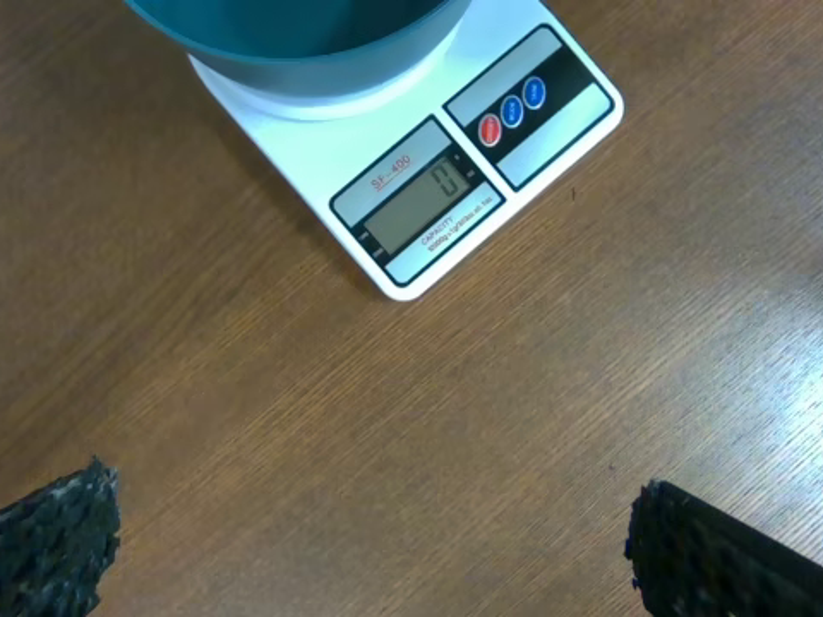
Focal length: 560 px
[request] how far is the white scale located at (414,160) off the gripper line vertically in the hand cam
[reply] 0.7 in up
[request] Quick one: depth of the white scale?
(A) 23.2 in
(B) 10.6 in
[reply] (B) 10.6 in
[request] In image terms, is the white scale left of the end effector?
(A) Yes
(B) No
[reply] (B) No
